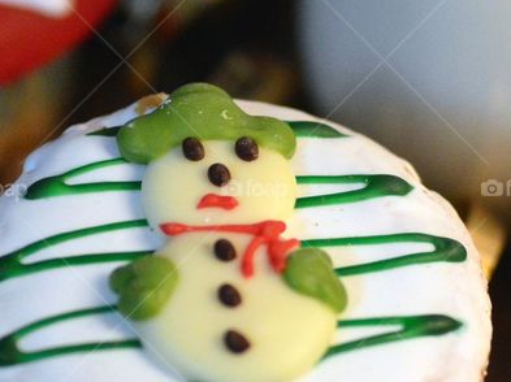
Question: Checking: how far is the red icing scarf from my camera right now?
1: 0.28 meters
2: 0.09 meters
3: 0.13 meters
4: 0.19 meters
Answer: 1

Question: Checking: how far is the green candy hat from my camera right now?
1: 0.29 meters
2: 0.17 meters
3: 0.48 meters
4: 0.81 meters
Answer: 1

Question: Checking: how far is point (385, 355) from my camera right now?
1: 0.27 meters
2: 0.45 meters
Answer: 1

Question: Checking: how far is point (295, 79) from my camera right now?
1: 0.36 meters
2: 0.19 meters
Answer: 1

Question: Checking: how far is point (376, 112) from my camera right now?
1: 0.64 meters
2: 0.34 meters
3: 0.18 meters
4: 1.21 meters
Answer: 2

